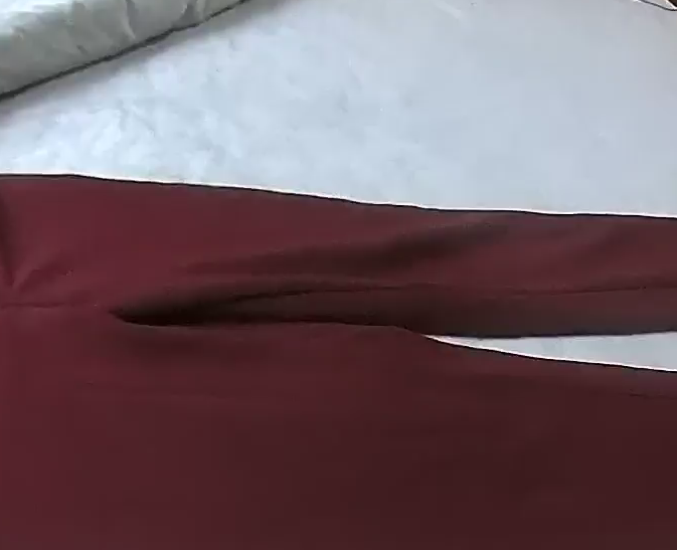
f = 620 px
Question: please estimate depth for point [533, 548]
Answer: 300 mm

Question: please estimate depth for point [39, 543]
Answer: 267 mm

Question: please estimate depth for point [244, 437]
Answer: 333 mm

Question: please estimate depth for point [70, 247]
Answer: 446 mm

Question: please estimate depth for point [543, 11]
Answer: 1102 mm

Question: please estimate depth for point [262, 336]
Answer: 393 mm

